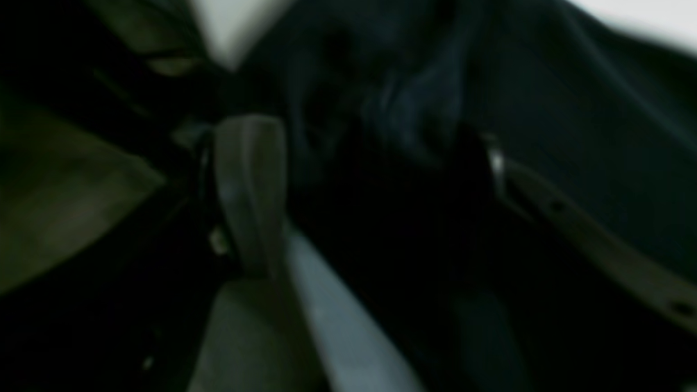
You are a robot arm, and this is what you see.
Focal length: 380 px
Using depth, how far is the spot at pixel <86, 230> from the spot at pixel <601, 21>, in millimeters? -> 1338 millimeters
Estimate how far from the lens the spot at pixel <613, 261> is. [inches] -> 2.3 inches
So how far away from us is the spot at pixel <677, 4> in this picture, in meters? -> 0.170 meters
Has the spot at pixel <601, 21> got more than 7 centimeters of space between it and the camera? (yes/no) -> yes
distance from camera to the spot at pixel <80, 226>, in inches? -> 45.5 inches
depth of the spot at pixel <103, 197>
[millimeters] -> 1171 millimeters
